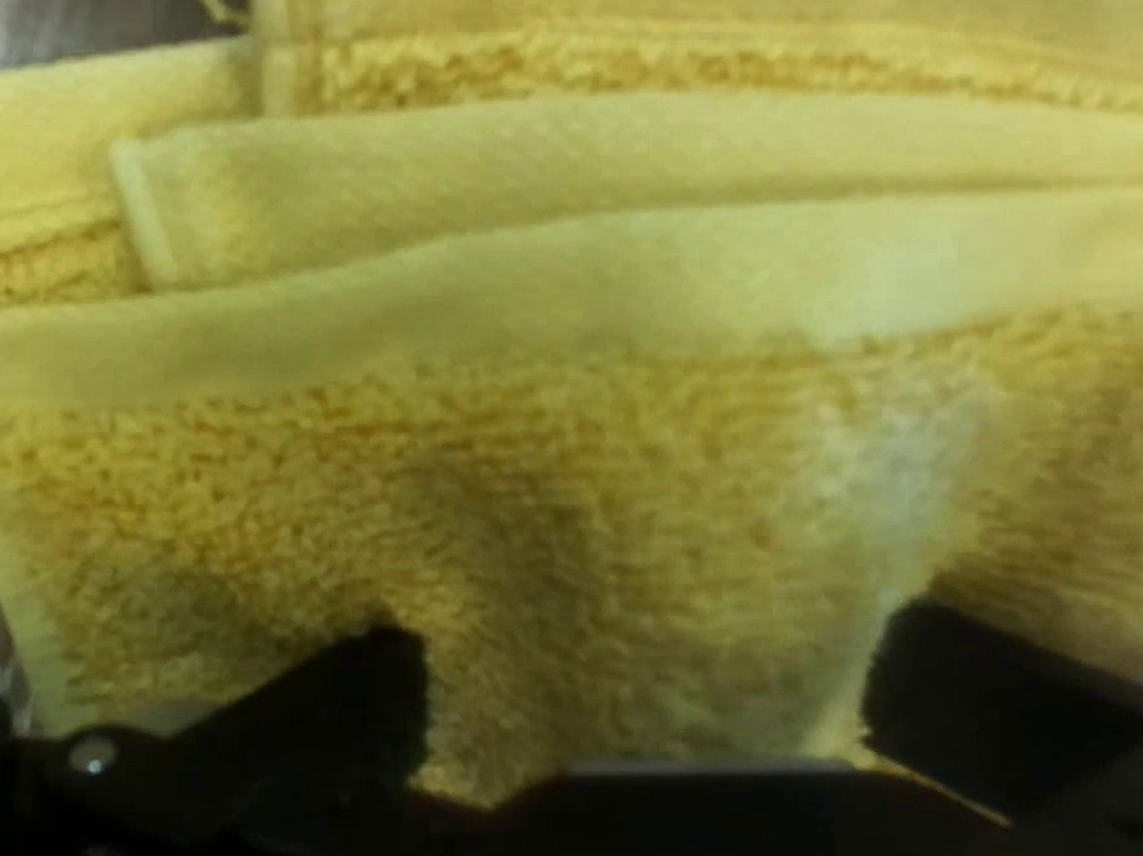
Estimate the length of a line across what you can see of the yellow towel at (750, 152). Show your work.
Actual size ≈ 12.4 cm
Endpoints: (126, 212), (1136, 116)
Size in pixels = √((1136 - 126)² + (212 - 116)²) = 1015 px
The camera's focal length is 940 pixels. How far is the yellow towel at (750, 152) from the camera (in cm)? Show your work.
Distance = focal length × actual size / size in pixels = 940 × 12.4 / 1015 = 11.5 cm
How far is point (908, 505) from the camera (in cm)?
12.8
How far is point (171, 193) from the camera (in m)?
0.111
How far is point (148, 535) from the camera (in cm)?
12.4
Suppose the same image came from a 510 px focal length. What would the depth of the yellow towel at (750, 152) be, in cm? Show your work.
Distance = focal length × actual size / size in pixels = 510 × 12.4 / 1015 = 6.2 cm
